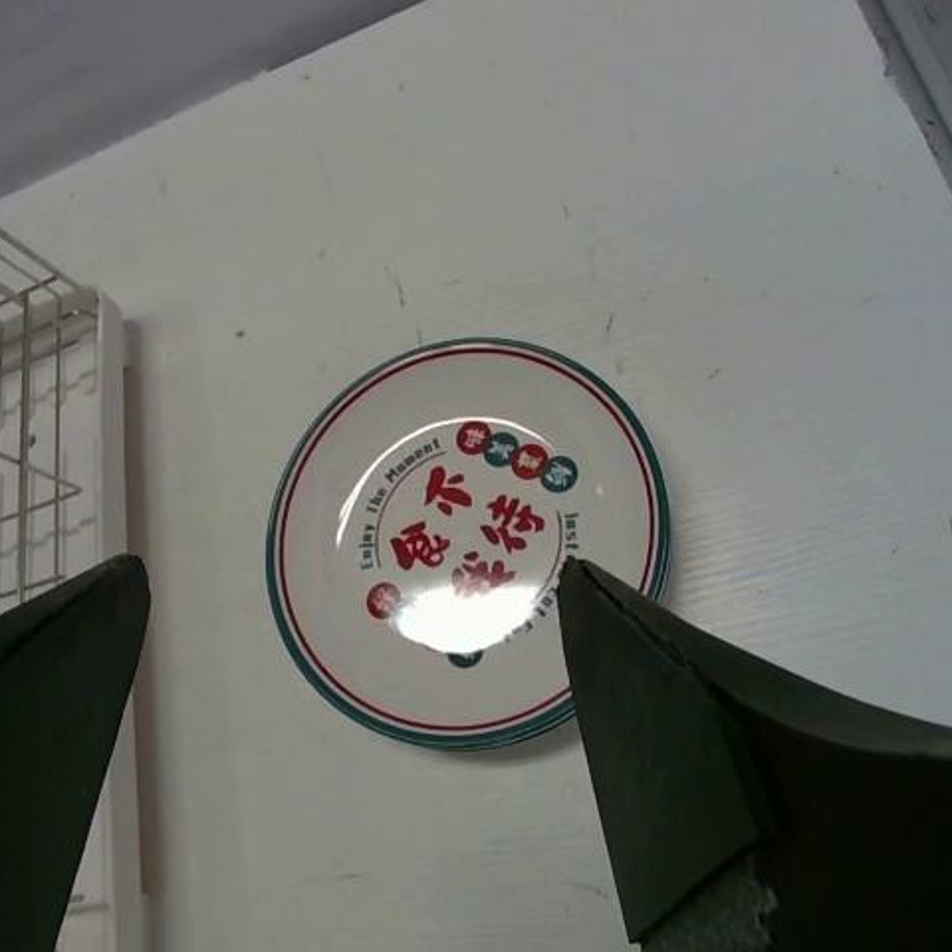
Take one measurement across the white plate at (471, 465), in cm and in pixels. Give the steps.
Real span ≈ 19.8 cm
Edge pixels: (339, 709), (586, 372)
Span in pixels = sqrt((586 - 339)^2 + (709 - 372)^2) = 418 px
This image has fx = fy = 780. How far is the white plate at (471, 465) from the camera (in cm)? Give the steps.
Distance from the camera = focal length * real span / span in pixels = 780 * 19.8 / 418 = 36.9 cm
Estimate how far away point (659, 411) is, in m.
0.39
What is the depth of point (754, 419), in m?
0.37
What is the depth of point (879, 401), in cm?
34.7
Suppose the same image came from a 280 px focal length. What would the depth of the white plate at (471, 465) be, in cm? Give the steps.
Distance from the camera = focal length * real span / span in pixels = 280 * 19.8 / 418 = 13.3 cm
